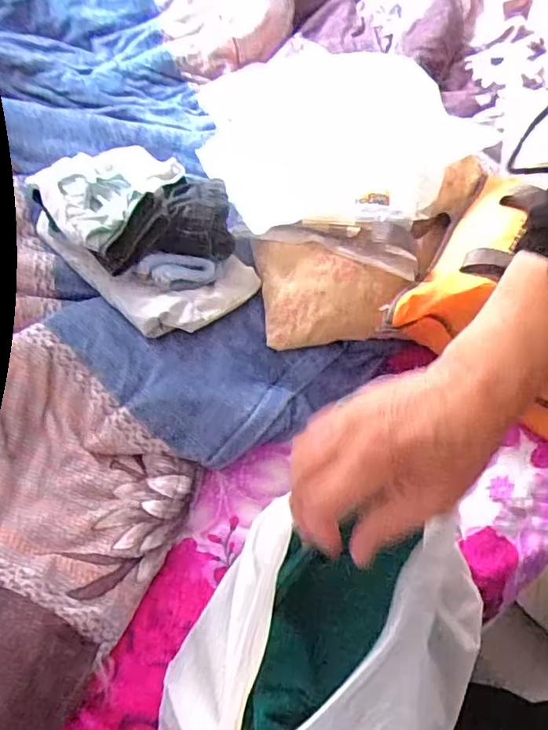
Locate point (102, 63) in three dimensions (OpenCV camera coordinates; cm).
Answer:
(-32.7, -57.6, 111.2)

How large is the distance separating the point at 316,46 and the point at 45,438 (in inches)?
36.74

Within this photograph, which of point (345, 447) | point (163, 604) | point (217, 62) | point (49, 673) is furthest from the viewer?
point (217, 62)

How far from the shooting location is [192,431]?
0.702m

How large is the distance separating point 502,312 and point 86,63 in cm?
107.7

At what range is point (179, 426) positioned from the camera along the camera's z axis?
700 millimetres

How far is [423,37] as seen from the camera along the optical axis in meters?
1.147

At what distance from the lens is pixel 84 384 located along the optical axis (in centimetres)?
71.4

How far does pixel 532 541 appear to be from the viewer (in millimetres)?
733

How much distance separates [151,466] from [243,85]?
30.52 inches

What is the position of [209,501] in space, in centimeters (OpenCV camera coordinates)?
(-8.0, 16.9, 72.4)

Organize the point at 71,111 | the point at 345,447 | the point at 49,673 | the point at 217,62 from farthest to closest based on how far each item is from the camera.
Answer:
1. the point at 217,62
2. the point at 71,111
3. the point at 49,673
4. the point at 345,447

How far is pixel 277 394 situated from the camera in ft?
2.412

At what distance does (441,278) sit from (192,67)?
68.9 centimetres

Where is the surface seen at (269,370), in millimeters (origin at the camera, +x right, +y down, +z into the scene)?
(-6, 7, 753)

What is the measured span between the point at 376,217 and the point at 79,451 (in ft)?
1.560

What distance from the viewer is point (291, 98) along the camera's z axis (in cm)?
112.5

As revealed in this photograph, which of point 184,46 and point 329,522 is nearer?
point 329,522

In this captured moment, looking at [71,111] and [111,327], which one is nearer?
[111,327]

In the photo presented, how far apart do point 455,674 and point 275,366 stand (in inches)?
17.17

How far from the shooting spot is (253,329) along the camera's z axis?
75.8 cm

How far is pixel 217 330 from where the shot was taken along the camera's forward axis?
747 millimetres
